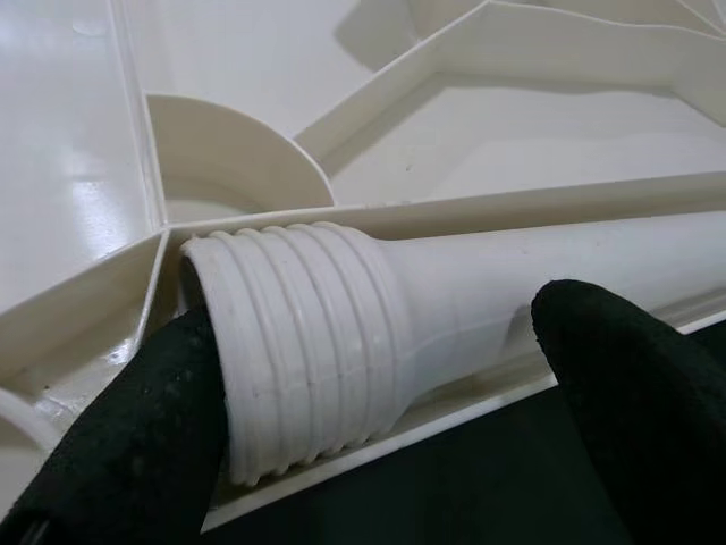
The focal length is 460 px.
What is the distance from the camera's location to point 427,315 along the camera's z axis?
9.0 cm

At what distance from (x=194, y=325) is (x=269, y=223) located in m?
0.03

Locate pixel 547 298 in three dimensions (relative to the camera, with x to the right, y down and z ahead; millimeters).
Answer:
(38, 6, 95)

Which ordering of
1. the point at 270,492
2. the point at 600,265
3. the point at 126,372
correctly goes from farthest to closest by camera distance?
the point at 600,265 → the point at 270,492 → the point at 126,372

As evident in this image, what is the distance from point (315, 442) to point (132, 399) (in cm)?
3.2

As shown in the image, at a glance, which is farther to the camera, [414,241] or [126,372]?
[414,241]

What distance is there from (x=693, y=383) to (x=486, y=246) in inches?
2.10

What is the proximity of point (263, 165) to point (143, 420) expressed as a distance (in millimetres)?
71

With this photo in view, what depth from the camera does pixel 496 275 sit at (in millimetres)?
105

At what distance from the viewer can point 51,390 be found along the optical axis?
0.10 metres

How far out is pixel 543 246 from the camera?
11.7 centimetres

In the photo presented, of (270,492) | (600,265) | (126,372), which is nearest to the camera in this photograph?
(126,372)

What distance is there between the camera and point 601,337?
79 millimetres

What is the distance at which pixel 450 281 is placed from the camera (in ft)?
0.32

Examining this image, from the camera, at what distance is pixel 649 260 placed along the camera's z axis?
13.2cm

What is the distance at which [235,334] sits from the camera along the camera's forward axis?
0.07m

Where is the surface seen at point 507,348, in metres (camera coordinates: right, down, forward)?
(0.034, 0.019, 0.110)

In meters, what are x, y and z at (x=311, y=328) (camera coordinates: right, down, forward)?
(-0.008, 0.010, 0.075)

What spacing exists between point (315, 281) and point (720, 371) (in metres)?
0.06

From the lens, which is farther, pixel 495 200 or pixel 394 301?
pixel 495 200

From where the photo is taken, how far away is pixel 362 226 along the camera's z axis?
4.55 inches

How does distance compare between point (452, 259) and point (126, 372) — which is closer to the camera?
point (126, 372)

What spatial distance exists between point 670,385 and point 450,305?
0.135ft
